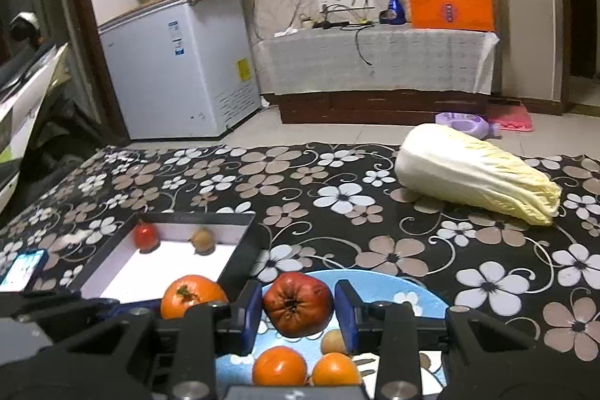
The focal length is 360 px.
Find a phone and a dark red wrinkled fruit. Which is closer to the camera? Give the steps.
Phone: pixel (23, 269), depth ≈ 41.0 cm
Dark red wrinkled fruit: pixel (298, 304), depth ≈ 13.1 cm
Comparison: 13.1 < 41.0
Answer: dark red wrinkled fruit
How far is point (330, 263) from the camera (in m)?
0.35
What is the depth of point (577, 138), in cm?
140.3
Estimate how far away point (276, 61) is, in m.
1.83
